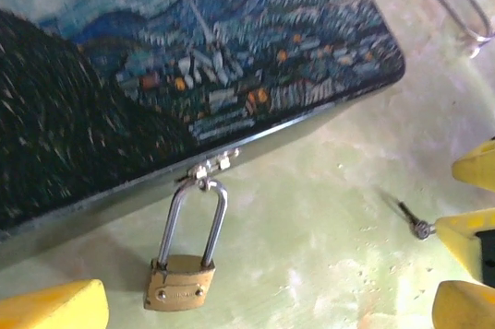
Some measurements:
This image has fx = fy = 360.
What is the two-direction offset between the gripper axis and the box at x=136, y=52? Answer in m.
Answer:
0.046 to the left and 0.045 up
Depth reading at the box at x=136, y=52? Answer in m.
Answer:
0.124
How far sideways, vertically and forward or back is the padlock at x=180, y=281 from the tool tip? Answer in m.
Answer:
0.041 to the left, 0.057 down and 0.050 forward
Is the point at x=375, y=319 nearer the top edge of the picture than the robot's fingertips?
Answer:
no
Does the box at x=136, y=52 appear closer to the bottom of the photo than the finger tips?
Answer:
no
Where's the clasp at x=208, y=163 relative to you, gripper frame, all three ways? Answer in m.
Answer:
0.023 to the left, 0.008 up and 0.046 forward
